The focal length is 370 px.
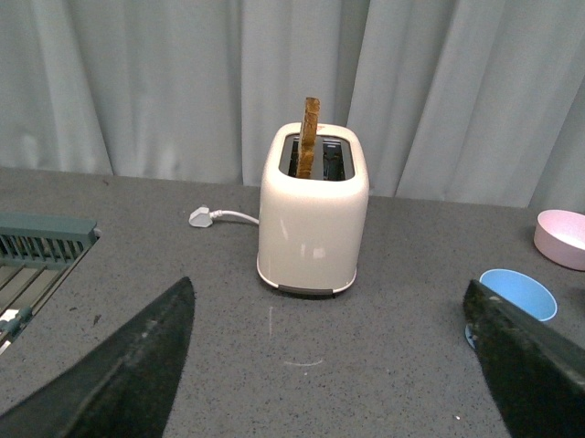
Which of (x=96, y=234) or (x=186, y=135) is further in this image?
(x=186, y=135)

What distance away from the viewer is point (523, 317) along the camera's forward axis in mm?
82

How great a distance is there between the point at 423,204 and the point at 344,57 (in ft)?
1.03

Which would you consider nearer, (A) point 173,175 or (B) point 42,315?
(B) point 42,315

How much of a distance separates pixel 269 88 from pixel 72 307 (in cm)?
44.4

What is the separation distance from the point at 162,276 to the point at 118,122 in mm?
361

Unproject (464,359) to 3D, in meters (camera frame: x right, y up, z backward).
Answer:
(0.198, -0.156, -0.416)

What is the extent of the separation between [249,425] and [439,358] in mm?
225

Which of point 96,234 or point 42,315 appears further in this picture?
point 96,234

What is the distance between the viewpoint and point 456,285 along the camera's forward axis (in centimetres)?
52.3

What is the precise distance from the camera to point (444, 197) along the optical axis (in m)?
0.72

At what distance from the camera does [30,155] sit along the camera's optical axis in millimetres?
739

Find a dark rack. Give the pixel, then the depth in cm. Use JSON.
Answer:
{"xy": [37, 251], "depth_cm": 60.1}

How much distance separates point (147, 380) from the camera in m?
0.07

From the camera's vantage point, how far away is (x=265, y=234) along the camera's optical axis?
44.2cm

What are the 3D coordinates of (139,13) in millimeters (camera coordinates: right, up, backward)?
(-246, 341, -582)

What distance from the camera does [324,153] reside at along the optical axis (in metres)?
0.52

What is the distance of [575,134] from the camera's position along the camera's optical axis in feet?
2.12
